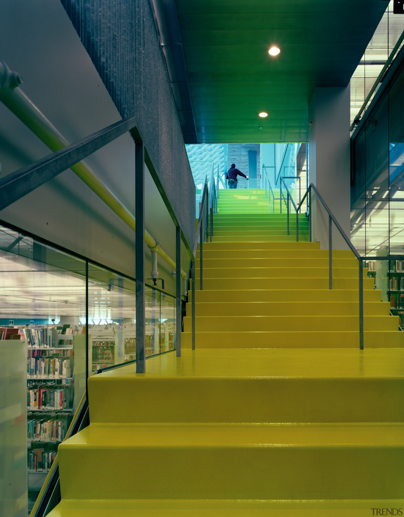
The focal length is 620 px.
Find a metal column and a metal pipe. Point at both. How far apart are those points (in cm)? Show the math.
Metal column: at (141, 258), depth ≈ 286.9 cm
Metal pipe: at (177, 291), depth ≈ 376.3 cm
Offset in the image plane ≈ 24.5 cm
Depth offset = 376.3 − 286.9 = 89.4 cm
Straight-line distance = √(offset in the image plane² + depth offset²) = √(24.5² + 89.4²) = 92.7 cm
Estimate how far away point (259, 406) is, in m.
2.804
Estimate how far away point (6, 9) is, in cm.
227.5
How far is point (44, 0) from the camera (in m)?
2.497
